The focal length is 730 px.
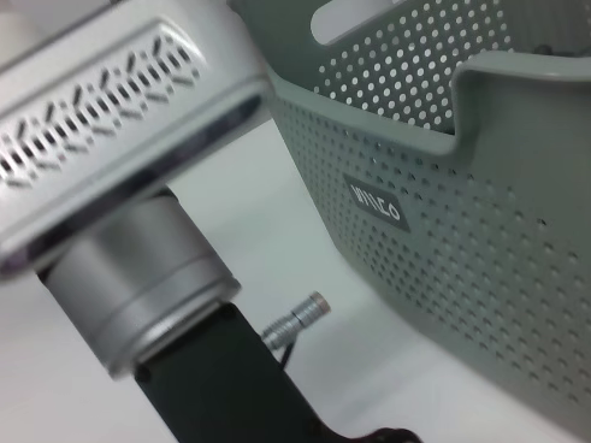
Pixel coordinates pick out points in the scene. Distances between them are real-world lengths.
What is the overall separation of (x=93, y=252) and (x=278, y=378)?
3.05 inches

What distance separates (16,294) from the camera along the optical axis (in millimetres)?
694

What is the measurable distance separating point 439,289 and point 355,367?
96mm

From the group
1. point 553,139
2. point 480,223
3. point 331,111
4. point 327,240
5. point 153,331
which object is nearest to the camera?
point 553,139

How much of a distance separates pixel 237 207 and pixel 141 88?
0.438m

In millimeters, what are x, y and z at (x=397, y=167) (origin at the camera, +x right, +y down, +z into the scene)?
(43, -23, 308)

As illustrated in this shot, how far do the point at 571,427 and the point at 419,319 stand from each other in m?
0.106

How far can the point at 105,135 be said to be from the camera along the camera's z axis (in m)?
0.214

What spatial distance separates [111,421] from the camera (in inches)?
18.64

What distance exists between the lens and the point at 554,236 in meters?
0.245

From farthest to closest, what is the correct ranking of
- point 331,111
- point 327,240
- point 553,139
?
1. point 327,240
2. point 331,111
3. point 553,139

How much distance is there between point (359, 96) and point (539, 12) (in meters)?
0.147

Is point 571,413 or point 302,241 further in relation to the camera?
point 302,241

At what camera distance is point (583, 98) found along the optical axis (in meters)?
0.194

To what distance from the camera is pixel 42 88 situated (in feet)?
0.691

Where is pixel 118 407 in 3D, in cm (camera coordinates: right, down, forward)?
(-11.7, 12.4, 48.3)

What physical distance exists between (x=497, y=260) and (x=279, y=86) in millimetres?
158

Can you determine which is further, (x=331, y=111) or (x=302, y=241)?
(x=302, y=241)

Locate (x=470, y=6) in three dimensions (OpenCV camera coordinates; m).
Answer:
(0.126, -0.155, 0.534)

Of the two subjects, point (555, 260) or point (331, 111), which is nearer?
point (555, 260)

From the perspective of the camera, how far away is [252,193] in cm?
66.8

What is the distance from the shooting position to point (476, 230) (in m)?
0.285

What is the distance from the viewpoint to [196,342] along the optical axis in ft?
0.830
